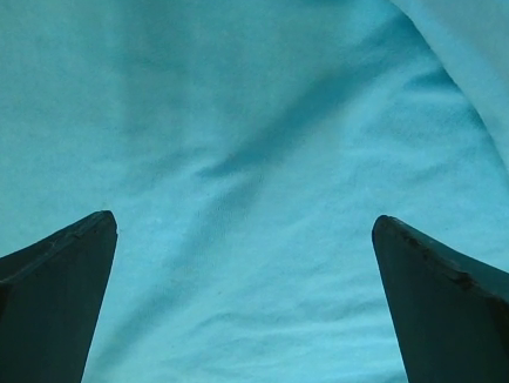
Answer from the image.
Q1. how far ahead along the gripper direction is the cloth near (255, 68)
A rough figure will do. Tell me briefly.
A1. 0.06 m from the fingertips.

